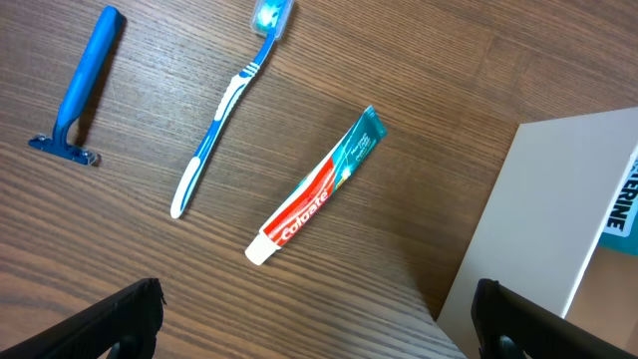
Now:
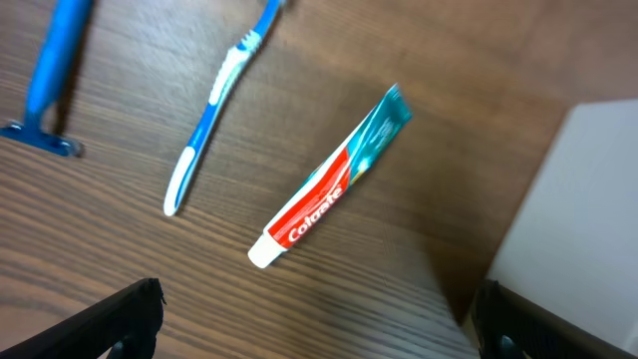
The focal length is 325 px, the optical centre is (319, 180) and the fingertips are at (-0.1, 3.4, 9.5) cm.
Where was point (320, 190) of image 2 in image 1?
[309, 194]
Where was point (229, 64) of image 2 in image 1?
[232, 88]
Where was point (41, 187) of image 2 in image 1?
[59, 193]
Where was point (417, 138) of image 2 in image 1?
[391, 150]
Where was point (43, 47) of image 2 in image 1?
[74, 71]
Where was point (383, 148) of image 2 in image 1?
[362, 158]
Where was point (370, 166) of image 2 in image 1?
[351, 174]
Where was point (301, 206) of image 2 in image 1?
[292, 209]
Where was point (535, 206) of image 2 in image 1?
[496, 209]
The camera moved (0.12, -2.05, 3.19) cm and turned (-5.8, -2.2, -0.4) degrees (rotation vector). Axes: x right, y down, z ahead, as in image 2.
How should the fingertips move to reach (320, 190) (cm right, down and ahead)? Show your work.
In image 1: (309, 194)
Lens distortion: small
With the camera's turn undone = (309, 194) rotated by (5.8, 2.2, 0.4) degrees = (322, 161)
Disparity in y = 161 - 190 = -29 px
Pixels from centre = 161 - 180 = -19 px
Depth = (focal length * move down - pixels from centre * move ahead) / disparity = (325 * (-2.05) - (-19) * 3.19) / (-29) = (-666.25 - (-60.61)) / (-29) = -605.64 / (-29) = 20.9 cm
Right of the camera = (x - centre x) * depth / focal length = (320 - 319) * 20.9 / 325 = 0.1 cm
Down from the camera = (y - centre y) * depth / focal length = (190 - 180) * 20.9 / 325 = 0.6 cm
From the fingertips = (right, down, depth) - fingertips = (0.1, 0.6, 20.9) - (-0.1, 3.4, 9.5) = (0.2, -2.8, 11.4) cm
Between the fingers? no
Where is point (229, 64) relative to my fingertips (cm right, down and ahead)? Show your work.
In image 1: (232, 88)
Lens distortion: small
With the camera's turn undone = (232, 88) rotated by (5.8, 2.2, 0.4) degrees = (243, 52)
Disparity in x = 243 - 229 = 14 px
Pixels from centre = 243 - 319 = -76 px
Depth = (focal length * move right - pixels from centre * move ahead) / disparity = (325 * 0.12 - (-76) * 3.19) / 14 = (39 - (-242.44)) / 14 = 281.44 / 14 = 20.1 cm
Right of the camera = (x - centre x) * depth / focal length = (229 - 319) * 20.1 / 325 = -5.6 cm
Down from the camera = (y - centre y) * depth / focal length = (64 - 180) * 20.1 / 325 = -7.2 cm
From the fingertips = (right, down, depth) - fingertips = (-5.6, -7.2, 20.1) - (-0.1, 3.4, 9.5) = (-5.5, -10.6, 10.6) cm
Between the fingers? no
